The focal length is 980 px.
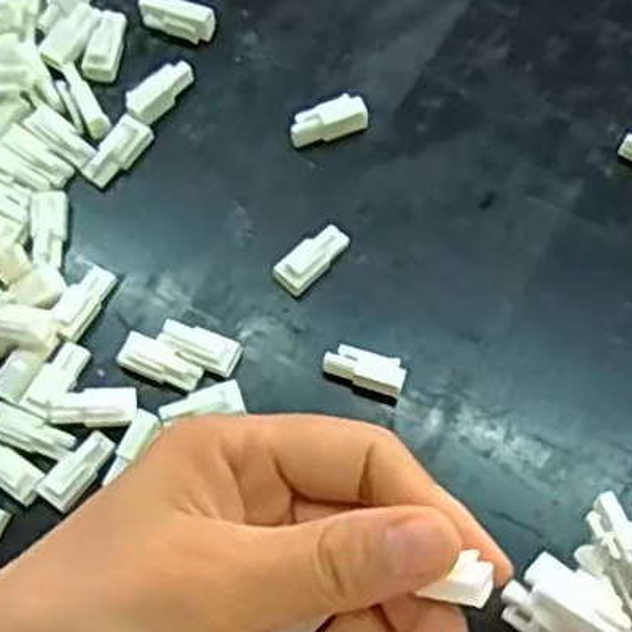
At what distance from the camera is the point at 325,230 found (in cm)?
31.8

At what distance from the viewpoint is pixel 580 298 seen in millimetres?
314

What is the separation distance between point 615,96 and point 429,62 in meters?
0.065

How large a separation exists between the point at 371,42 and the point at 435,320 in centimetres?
10.5

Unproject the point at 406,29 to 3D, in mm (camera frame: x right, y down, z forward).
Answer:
(32, -99, 351)

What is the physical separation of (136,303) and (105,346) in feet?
0.055

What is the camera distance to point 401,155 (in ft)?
1.092

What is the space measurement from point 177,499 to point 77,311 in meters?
0.109

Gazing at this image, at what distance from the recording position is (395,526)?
0.680 feet

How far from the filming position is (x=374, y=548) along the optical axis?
206mm

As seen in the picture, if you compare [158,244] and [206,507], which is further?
[158,244]

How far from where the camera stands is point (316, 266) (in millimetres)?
312

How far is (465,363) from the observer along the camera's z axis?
0.304 m

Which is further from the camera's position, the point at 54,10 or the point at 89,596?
the point at 54,10

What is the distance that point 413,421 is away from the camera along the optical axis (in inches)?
11.73

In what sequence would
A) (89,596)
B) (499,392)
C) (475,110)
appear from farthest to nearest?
(475,110) > (499,392) > (89,596)

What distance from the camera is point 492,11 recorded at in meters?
0.354

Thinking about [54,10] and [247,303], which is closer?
[247,303]

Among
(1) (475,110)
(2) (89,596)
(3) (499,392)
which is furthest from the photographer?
(1) (475,110)

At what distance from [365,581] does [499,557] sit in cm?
3.3

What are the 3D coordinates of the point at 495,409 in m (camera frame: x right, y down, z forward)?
(0.055, 0.029, 0.299)

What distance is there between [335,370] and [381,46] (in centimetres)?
12.1

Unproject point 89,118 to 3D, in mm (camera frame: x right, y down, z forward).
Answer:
(-74, -64, 331)
